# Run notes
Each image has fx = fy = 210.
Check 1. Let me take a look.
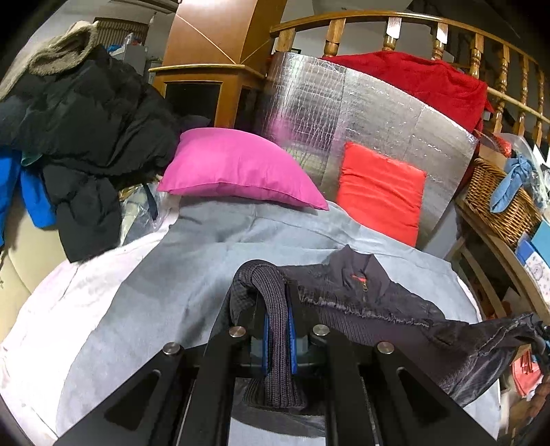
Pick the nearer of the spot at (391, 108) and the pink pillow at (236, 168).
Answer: pink pillow at (236, 168)
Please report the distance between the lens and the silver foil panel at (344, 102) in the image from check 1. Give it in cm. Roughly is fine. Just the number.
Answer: 71
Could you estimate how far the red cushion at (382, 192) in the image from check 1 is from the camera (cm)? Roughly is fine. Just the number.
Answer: 74
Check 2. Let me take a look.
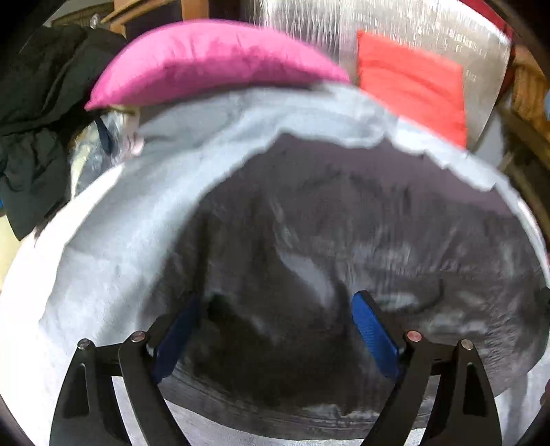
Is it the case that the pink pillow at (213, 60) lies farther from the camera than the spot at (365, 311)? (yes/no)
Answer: yes
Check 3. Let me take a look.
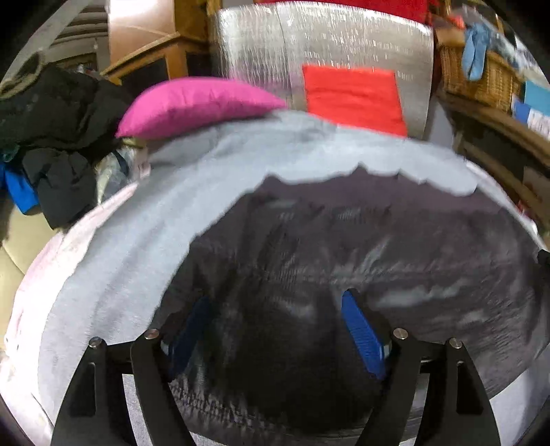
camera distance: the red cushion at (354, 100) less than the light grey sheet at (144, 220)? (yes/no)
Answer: no
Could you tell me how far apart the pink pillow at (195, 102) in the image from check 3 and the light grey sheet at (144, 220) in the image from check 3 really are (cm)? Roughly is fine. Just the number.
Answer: 28
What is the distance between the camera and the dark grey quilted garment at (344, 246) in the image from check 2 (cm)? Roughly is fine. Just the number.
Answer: 14
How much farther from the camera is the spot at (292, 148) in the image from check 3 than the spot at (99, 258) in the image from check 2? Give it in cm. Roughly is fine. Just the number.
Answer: 28
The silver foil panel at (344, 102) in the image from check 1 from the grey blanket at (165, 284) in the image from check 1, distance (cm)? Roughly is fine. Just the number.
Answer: 89
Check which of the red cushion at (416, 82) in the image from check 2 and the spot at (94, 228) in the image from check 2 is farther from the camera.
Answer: red cushion at (416, 82) in the image from check 2
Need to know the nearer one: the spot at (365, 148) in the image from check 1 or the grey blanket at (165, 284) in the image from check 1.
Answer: grey blanket at (165, 284) in the image from check 1
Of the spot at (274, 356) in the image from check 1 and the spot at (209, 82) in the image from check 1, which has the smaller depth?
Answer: spot at (274, 356) in the image from check 1
